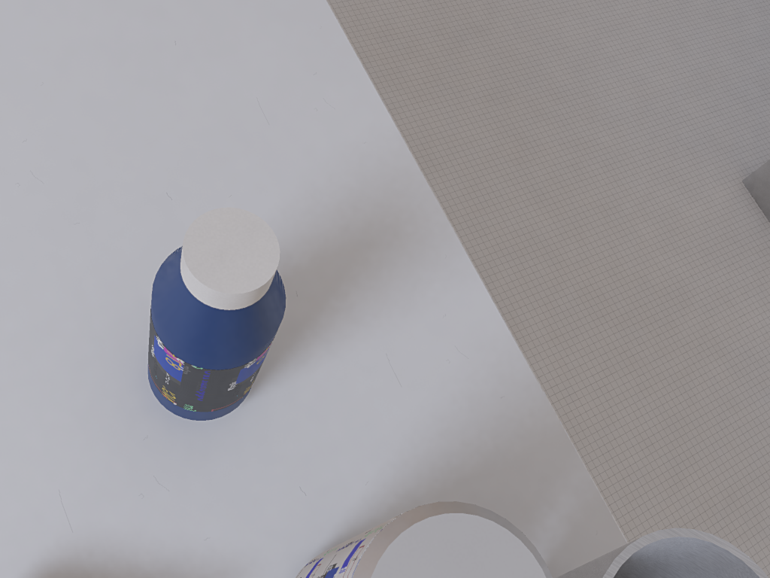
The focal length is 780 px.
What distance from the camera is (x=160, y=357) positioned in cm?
29.0

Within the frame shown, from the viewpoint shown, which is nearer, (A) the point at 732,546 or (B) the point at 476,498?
(A) the point at 732,546

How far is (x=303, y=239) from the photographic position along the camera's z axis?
391mm

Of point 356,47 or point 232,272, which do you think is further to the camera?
point 356,47

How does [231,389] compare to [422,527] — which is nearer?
[422,527]

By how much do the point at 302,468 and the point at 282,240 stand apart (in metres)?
0.112

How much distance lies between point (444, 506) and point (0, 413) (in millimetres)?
196

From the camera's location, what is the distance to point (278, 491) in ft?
1.111

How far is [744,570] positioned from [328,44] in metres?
0.333

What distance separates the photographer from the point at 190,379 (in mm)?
291

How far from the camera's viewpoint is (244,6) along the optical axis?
44.0 cm

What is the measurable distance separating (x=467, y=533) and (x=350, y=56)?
0.302 metres

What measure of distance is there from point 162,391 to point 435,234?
16.6 centimetres

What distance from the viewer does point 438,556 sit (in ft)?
0.734

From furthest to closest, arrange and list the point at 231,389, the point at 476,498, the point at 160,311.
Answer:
the point at 476,498
the point at 231,389
the point at 160,311

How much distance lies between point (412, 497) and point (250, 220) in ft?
0.544

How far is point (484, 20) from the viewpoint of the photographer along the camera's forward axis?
161.7 cm

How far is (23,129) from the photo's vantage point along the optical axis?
372 millimetres

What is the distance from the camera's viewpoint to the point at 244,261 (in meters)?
0.244

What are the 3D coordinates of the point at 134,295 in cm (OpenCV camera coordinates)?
(-11.4, 0.3, 35.5)

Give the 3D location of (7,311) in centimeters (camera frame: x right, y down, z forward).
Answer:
(-16.2, 1.0, 33.7)

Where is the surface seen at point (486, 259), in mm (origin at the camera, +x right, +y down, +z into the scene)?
(180, -52, 1381)

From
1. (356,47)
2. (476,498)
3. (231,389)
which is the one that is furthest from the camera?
(356,47)
